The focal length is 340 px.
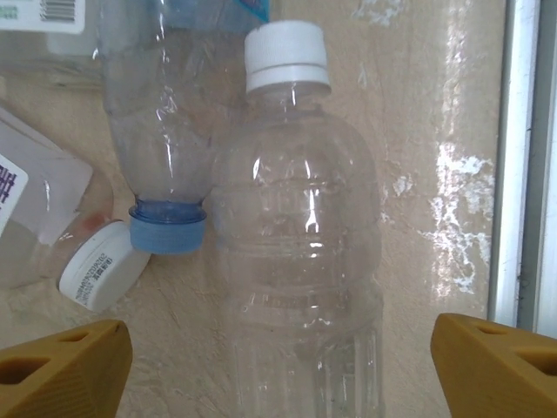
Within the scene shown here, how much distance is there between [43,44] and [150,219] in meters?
0.084

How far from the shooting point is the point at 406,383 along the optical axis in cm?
16.9

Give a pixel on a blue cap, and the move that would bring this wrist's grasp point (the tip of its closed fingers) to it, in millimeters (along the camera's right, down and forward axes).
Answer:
[167,235], offset (-45, -22, 46)

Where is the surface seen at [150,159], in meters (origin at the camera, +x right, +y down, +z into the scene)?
(-0.050, -0.019, 0.136)

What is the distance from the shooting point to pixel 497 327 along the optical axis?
79 mm

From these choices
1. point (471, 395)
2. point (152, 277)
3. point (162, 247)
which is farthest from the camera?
point (152, 277)

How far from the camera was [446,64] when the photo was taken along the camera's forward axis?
15.0 centimetres

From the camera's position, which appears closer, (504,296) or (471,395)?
(471,395)

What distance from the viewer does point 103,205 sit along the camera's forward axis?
6.96 inches

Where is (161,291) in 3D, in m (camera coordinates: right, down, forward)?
(-0.061, 0.045, 0.181)

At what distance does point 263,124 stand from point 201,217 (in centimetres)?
5.6

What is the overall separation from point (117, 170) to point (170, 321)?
0.280ft

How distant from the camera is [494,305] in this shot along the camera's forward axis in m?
0.158

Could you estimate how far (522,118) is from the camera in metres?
0.147

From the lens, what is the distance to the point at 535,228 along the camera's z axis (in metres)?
0.152

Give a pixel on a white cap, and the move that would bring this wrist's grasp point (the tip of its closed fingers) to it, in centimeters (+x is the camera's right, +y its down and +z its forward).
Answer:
(287, 55), offset (0.3, -8.4, 1.8)

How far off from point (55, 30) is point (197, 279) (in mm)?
125

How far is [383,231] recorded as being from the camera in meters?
0.162

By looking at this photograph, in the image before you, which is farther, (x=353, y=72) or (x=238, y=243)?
(x=353, y=72)
